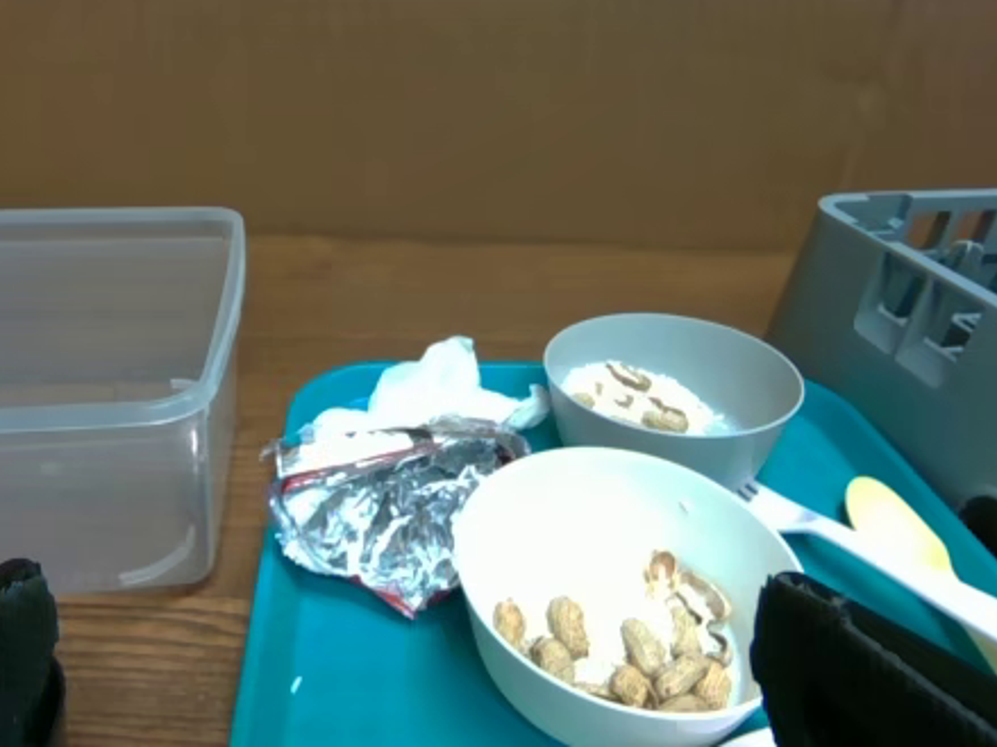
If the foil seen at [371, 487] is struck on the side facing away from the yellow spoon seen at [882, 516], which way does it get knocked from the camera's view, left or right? right
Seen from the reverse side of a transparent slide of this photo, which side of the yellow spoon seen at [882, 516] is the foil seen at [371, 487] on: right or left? right
